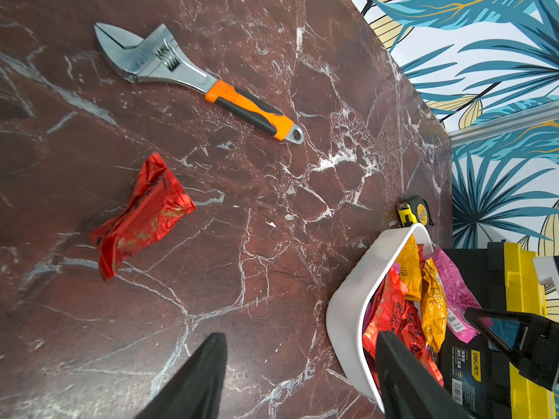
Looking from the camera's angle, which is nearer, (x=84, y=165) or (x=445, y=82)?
(x=84, y=165)

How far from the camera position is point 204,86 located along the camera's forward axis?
8.93 inches

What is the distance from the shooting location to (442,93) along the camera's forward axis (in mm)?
602

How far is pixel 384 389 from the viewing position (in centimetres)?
8.3

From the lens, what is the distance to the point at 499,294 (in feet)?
1.486

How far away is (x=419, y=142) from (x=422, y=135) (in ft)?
0.112

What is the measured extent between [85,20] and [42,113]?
74mm

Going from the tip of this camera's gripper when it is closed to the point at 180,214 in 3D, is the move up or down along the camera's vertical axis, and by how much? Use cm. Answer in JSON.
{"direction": "up", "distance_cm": 4.7}

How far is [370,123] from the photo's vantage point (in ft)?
1.373

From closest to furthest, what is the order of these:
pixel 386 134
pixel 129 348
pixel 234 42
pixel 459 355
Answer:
1. pixel 129 348
2. pixel 234 42
3. pixel 386 134
4. pixel 459 355

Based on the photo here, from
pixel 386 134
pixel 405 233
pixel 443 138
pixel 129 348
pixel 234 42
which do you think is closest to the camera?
pixel 129 348

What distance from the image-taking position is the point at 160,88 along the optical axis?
0.214 m

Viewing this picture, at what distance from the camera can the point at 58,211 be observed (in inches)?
6.73

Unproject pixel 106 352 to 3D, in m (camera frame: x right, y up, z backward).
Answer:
(-0.122, -0.096, -0.179)

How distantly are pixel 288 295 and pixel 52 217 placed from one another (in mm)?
214

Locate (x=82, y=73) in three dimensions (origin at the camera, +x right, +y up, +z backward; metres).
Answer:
(-0.142, 0.093, -0.183)

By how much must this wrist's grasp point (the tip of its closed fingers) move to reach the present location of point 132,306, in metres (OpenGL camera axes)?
(-0.120, -0.019, -0.095)

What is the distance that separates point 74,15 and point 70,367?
0.229 metres

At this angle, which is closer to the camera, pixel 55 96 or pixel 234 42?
pixel 55 96

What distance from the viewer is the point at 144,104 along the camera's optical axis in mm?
206

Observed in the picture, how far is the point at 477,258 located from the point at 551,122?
0.437m

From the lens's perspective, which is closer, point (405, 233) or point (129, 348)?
point (129, 348)

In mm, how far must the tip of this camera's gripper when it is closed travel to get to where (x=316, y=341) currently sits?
235

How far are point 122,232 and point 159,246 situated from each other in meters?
0.054

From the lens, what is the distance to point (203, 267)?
0.731 ft

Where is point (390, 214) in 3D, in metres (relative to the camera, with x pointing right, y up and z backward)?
(0.217, -0.009, -0.438)

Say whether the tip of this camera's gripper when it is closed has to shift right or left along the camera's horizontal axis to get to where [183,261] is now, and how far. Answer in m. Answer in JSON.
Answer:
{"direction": "left", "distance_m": 0.091}
